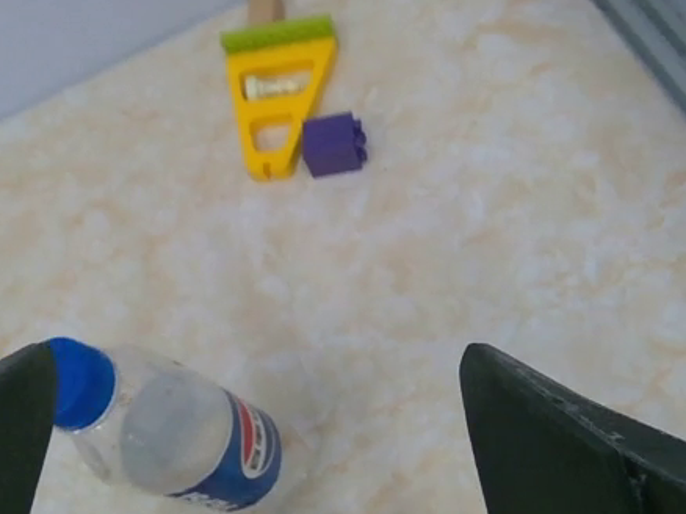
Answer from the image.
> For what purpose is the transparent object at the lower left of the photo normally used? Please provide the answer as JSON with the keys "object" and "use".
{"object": "plastic bottle", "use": "holding and dispensing a beverage"}
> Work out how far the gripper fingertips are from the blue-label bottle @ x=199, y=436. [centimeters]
15.1
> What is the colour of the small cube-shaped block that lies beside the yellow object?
The small cube-shaped block is purple.
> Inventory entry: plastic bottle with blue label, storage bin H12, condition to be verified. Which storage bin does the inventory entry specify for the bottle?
Storage bin H12
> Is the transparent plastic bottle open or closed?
The bottle is closed, with its cap in place.
